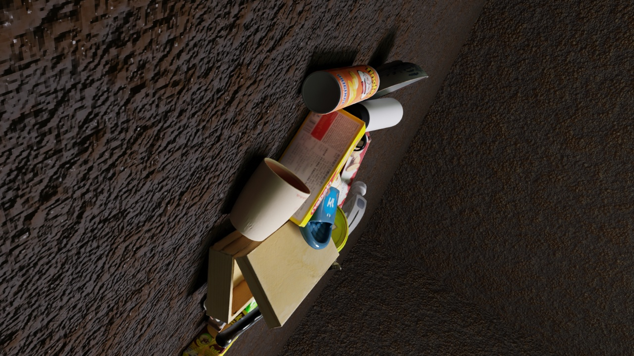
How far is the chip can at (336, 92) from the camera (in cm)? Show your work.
Edges: (302, 98), (377, 73)
True size across the view ≈ 12.9 cm
Size in pixels = √((377 − 302)² + (98 − 73)²) = 79 px
Focal length ≈ 450 px
Depth = focal length × true size / size in pixels = 450 × 12.9 / 79 = 73.5 cm
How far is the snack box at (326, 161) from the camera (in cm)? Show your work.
Edges: (355, 117), (290, 220)
True size across the view ≈ 20.3 cm
Size in pixels = √((355 − 290)² + (220 − 117)²) = 122 px
Depth = focal length × true size / size in pixels = 450 × 20.3 / 122 = 74.9 cm
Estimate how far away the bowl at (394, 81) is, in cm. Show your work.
Edges: (369, 99), (427, 75)
True size across the view ≈ 13.8 cm
Size in pixels = √((427 − 369)² + (99 − 75)²) = 63 px
Depth = focal length × true size / size in pixels = 450 × 13.8 / 63 = 98.6 cm
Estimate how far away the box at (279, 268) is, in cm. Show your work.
Edges: (208, 255), (339, 255)
True size across the view ≈ 22.6 cm
Size in pixels = 339 − 208 = 131 px
Depth = focal length × true size / size in pixels = 450 × 22.6 / 131 = 77.6 cm
